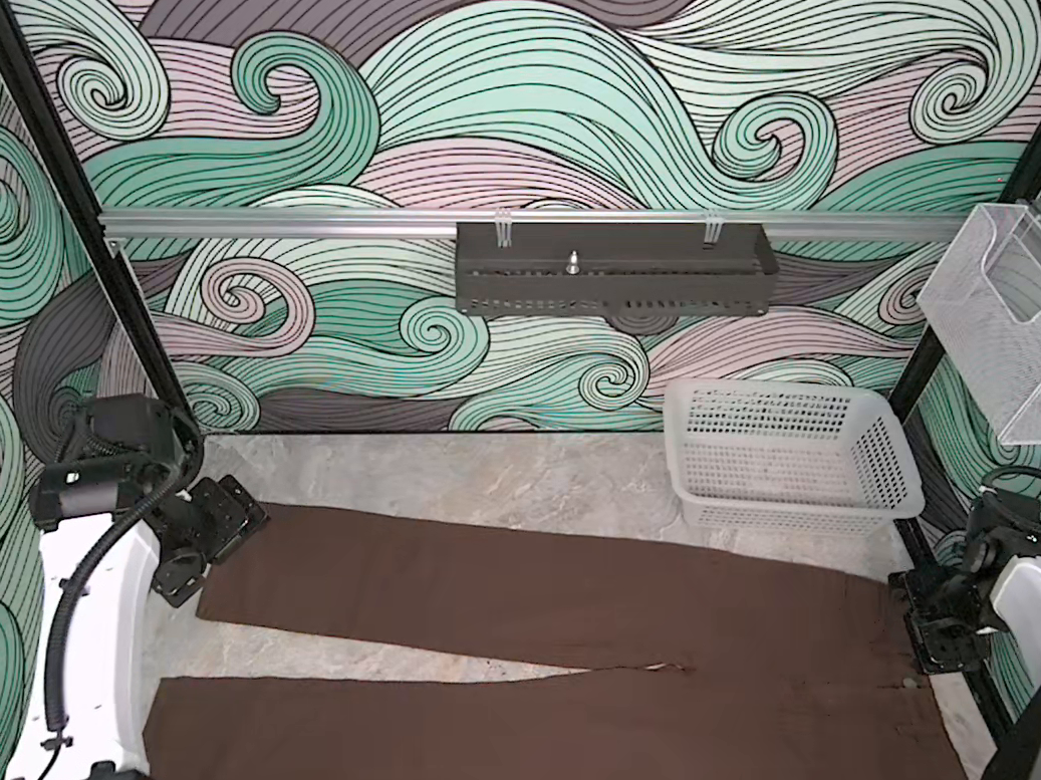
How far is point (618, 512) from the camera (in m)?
1.15
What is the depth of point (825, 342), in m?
1.17
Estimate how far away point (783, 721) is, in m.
0.91
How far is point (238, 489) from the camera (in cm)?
72.3
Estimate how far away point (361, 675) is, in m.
0.97
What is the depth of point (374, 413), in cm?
124.9
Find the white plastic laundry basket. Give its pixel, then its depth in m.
(743, 459), 1.216 m
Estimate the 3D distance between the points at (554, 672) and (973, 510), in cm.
51.6
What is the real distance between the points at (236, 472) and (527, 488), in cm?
48.1
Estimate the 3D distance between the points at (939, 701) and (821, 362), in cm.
55.0
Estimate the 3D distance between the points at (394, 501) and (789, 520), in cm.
60.1
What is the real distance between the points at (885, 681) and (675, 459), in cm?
40.6
